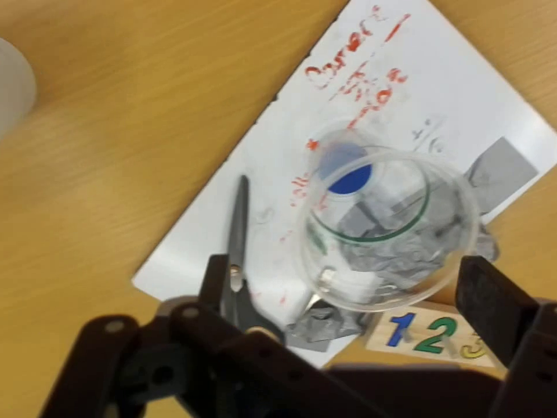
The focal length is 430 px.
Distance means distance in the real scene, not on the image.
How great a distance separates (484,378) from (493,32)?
263 mm

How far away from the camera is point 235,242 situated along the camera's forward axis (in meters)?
0.336

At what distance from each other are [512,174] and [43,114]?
34.5cm

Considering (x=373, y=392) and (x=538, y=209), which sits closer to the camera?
(x=373, y=392)

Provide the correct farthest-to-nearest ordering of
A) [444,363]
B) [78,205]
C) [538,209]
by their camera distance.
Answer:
1. [444,363]
2. [538,209]
3. [78,205]

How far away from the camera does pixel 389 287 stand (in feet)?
1.199

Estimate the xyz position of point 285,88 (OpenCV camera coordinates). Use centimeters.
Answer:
(0.4, -8.1, 28.8)

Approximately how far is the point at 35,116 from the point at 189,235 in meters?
0.138

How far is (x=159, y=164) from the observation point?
313 millimetres

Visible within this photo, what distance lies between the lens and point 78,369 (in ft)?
0.297

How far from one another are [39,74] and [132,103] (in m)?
0.062

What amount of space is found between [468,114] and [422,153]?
40 mm

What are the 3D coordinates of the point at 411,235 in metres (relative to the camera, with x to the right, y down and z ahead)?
(0.104, 0.021, 0.337)

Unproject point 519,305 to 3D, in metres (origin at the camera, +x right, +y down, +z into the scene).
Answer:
(0.071, 0.028, 0.127)

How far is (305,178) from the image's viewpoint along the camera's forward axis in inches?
12.54

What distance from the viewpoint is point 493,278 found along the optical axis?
0.138 metres

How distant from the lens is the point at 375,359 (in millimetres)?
420

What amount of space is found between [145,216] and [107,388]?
0.258m

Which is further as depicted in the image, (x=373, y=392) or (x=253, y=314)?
(x=253, y=314)

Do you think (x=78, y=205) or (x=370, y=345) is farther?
(x=370, y=345)

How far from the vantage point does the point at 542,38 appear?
0.290m

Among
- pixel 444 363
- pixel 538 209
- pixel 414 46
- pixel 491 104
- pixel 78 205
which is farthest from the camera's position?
pixel 444 363

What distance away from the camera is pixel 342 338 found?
1.299ft
